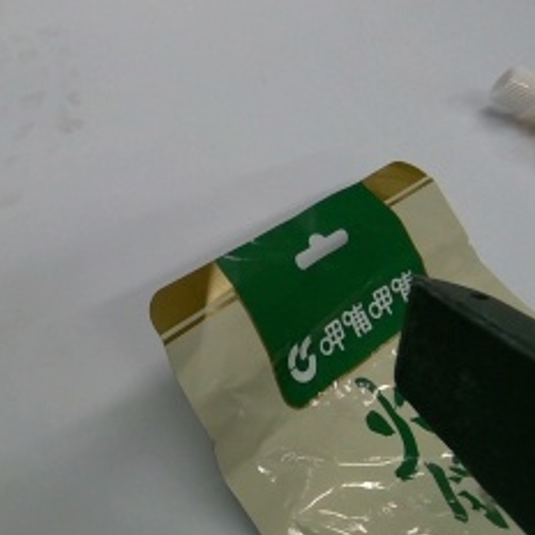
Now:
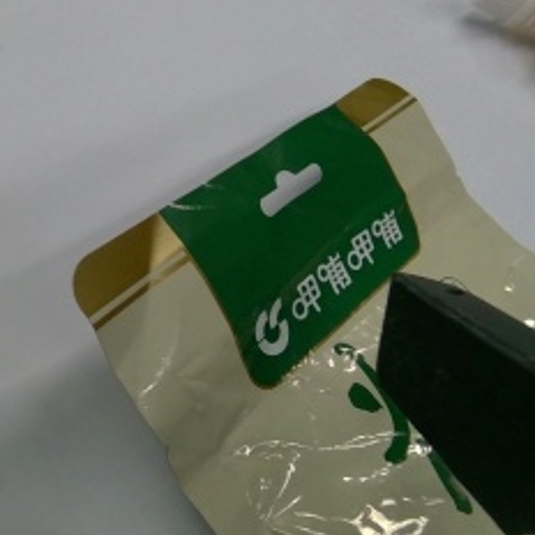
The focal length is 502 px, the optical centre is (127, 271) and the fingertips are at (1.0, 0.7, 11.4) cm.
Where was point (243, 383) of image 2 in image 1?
[276, 401]
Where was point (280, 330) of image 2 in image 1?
[309, 362]
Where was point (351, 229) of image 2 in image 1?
[373, 284]
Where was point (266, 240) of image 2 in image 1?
[299, 288]
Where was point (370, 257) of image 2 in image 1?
[389, 308]
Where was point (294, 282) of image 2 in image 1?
[322, 324]
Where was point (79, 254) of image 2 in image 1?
[155, 287]
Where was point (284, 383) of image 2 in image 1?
[311, 406]
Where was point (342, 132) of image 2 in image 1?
[366, 205]
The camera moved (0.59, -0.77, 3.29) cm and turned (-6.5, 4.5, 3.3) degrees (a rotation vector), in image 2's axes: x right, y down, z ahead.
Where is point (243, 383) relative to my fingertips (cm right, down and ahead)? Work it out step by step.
In image 1: (276, 401)
Lens distortion: small
Without the rotation = (276, 401) rotated by (6.5, -4.5, -3.3) degrees = (237, 333)
Parallax in y = 333 − 383 = -50 px
Pixels from centre = 333 − 271 = 62 px
Depth = (focal length × move down − pixels from centre × move ahead) / parallax = (502 × (-0.77) − 62 × 3.29) / (-50) = (-386.54 − 203.98) / (-50) = -590.52 / (-50) = 11.8 cm
Right of the camera = (x − centre x) × depth / focal length = (243 − 127) × 11.8 / 502 = 2.7 cm
Down from the camera = (y − centre y) × depth / focal length = (383 − 271) × 11.8 / 502 = 2.6 cm
Offset = (right, down, depth) − fingertips = (2.7, 2.6, 11.8) − (1.0, 0.7, 11.4) = (1.7, 1.9, 0.4) cm
Between the fingers? no
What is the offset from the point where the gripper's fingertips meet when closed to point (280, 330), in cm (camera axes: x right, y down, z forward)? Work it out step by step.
In image 1: (309, 362)
Lens distortion: small
Without the rotation = (309, 362) rotated by (6.5, -4.5, -3.3) degrees = (267, 294)
Parallax in y = 294 − 330 = -36 px
Pixels from centre = 294 − 271 = 23 px
Depth = (focal length × move down − pixels from centre × move ahead) / parallax = (502 × (-0.77) − 23 × 3.29) / (-36) = (-386.54 − 75.67) / (-36) = -462.21 / (-36) = 12.8 cm
Right of the camera = (x − centre x) × depth / focal length = (280 − 127) × 12.8 / 502 = 3.9 cm
Down from the camera = (y − centre y) × depth / focal length = (330 − 271) × 12.8 / 502 = 1.5 cm
Offset = (right, down, depth) − fingertips = (3.9, 1.5, 12.8) − (1.0, 0.7, 11.4) = (2.9, 0.8, 1.4) cm
Between the fingers? maybe
